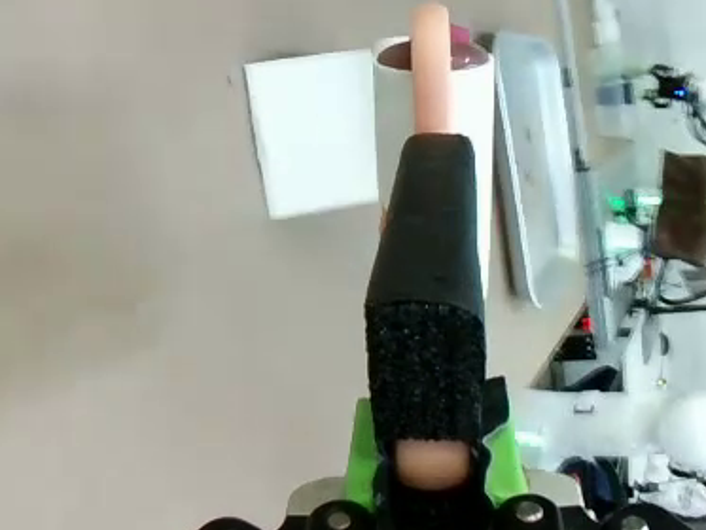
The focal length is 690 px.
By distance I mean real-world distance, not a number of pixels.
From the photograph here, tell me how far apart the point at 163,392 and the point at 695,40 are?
368.7cm

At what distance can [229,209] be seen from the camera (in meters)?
0.418

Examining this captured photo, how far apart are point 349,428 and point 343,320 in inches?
3.31

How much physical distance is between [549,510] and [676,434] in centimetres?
99.2

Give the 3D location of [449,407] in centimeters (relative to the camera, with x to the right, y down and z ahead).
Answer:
(1.7, 2.6, 12.1)

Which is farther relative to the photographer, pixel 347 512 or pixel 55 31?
pixel 55 31

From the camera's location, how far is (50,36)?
0.994 feet

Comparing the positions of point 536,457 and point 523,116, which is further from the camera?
point 536,457

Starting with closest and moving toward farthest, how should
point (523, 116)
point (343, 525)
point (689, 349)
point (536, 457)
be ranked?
1. point (343, 525)
2. point (523, 116)
3. point (536, 457)
4. point (689, 349)

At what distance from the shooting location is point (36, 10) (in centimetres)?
29.5

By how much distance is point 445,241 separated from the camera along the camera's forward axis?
0.132 metres

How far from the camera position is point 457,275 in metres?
0.122

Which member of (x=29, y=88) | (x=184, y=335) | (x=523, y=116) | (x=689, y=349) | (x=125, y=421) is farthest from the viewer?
(x=689, y=349)

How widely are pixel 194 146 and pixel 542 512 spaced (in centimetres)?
32.7

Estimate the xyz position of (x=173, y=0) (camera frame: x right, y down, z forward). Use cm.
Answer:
(-10.7, -15.4, 37.5)

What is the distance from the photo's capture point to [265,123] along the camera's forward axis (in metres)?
0.437

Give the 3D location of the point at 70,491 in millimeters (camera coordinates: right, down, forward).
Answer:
(-139, 113, 309)

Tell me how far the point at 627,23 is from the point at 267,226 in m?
3.584

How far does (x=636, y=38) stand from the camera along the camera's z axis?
11.150ft

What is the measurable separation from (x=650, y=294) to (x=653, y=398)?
163.8 cm

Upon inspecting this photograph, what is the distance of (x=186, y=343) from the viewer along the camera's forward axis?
384mm

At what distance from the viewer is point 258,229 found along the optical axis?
440 mm

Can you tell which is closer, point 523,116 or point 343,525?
point 343,525
